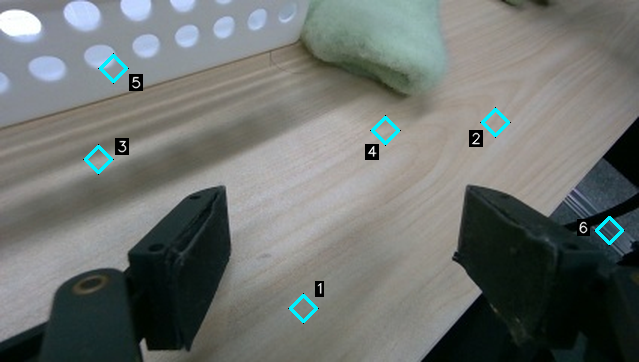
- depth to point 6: 94.1 centimetres.
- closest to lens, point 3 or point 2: Point 3.
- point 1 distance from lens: 10.6 centimetres.
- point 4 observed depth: 15.2 centimetres.
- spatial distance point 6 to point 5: 124.5 centimetres.
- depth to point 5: 11.3 centimetres.
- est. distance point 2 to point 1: 14.1 centimetres.
